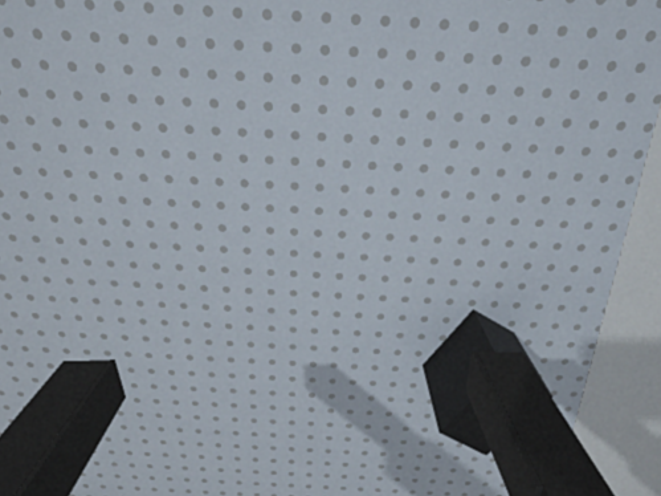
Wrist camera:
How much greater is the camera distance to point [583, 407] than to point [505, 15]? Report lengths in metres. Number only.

0.07

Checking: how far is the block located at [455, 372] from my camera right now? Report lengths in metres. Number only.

0.17

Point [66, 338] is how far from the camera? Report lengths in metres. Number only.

0.19

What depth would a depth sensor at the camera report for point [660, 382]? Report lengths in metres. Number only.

0.19

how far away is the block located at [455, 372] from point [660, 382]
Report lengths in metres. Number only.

0.11

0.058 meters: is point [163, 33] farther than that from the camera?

Yes.

